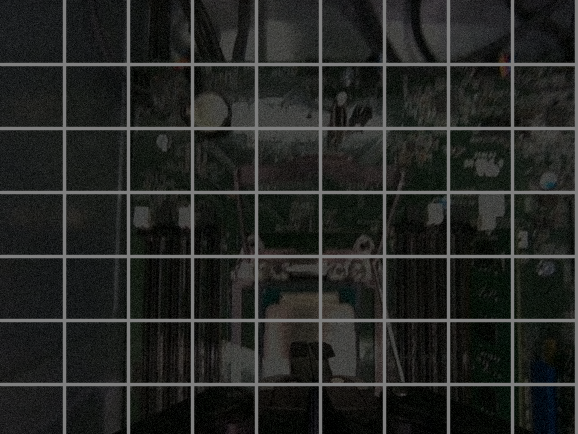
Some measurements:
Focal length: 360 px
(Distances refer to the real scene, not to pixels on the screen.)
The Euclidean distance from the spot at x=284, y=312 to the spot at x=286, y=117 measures 3.9 inches.
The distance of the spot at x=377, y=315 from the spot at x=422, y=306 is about 0.9 inches.
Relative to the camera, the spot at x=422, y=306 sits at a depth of 7.0 inches.
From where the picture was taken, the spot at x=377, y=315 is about 6.9 inches away.
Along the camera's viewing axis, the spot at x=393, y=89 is 7.4 inches out.
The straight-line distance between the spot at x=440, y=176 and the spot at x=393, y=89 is 2.0 inches.
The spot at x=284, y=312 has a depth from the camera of 6.7 inches.
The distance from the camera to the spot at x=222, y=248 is 7.1 inches.
